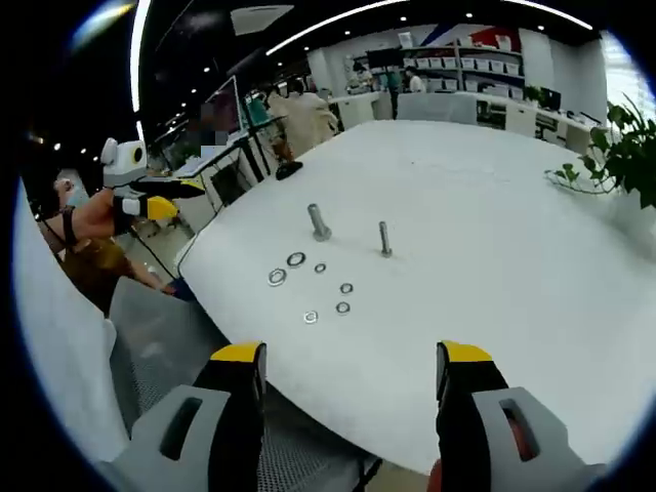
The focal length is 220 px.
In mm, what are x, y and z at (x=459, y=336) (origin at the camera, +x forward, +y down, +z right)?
(187, 92, 129)

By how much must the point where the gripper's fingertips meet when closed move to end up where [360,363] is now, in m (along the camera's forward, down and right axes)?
(0.076, 0.057, 0.021)

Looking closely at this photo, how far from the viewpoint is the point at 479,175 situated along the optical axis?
0.373 meters

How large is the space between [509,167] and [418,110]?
0.765 meters

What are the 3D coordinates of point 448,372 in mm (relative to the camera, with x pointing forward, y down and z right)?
(67, 49, 44)

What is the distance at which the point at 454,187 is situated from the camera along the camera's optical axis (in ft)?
1.206

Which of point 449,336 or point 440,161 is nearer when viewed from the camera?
point 449,336

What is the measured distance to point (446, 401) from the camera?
0.060 metres

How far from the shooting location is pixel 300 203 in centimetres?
47.9

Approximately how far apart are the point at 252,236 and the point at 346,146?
469 mm

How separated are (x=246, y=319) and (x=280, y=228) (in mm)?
204

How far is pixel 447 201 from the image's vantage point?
34.2 centimetres

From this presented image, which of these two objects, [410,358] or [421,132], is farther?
[421,132]

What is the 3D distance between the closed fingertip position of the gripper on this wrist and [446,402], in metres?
0.076

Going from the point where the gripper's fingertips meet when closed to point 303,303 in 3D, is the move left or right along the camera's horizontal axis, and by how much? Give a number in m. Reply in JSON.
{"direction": "left", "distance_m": 0.046}

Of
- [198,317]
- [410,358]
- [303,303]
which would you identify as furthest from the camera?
[198,317]

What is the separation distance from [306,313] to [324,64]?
3501 mm

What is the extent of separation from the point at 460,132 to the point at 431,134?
114 millimetres

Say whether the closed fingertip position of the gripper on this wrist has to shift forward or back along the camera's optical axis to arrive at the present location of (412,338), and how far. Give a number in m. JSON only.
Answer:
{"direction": "forward", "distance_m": 0.079}

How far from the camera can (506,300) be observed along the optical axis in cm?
19.0

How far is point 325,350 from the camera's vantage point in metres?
0.224

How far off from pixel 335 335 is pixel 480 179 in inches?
15.94

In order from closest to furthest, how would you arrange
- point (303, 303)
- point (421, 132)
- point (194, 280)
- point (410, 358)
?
point (410, 358) → point (303, 303) → point (194, 280) → point (421, 132)

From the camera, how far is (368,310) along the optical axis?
0.807ft

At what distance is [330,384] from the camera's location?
0.192 meters

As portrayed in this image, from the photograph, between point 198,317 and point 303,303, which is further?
point 198,317

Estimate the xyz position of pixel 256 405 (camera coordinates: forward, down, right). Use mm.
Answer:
(61, 58, -29)
